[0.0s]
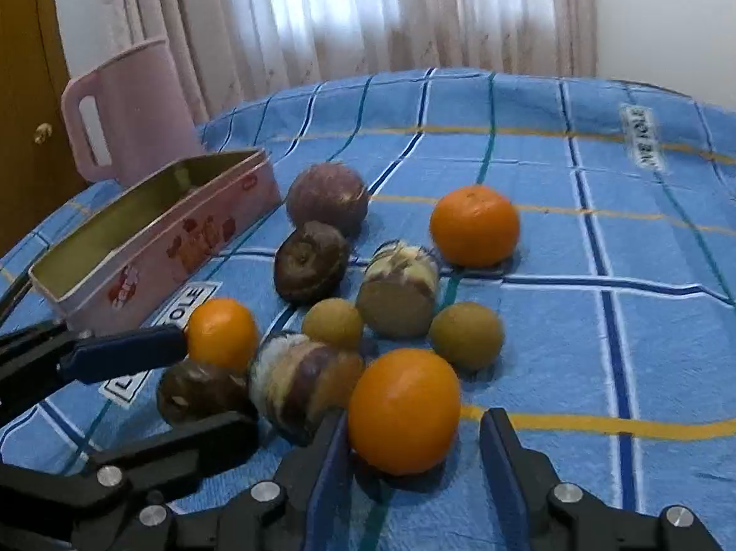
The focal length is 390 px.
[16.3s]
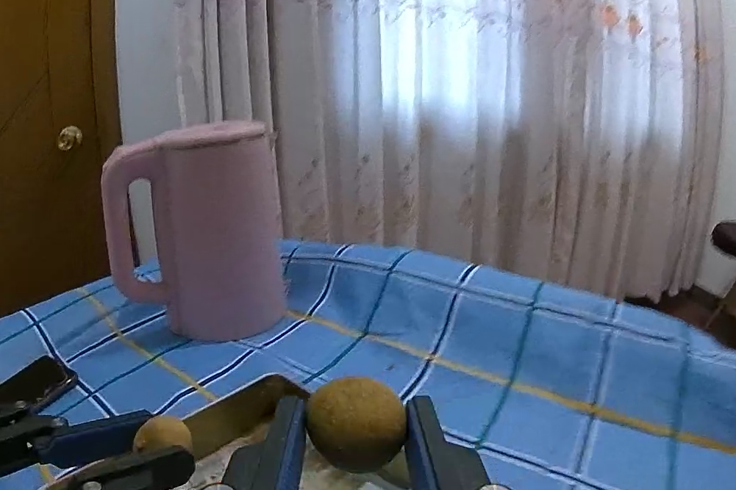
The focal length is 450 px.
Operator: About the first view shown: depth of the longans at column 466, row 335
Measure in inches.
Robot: 5.5 in
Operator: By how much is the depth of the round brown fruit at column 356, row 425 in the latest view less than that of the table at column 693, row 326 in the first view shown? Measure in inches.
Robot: 1.4 in
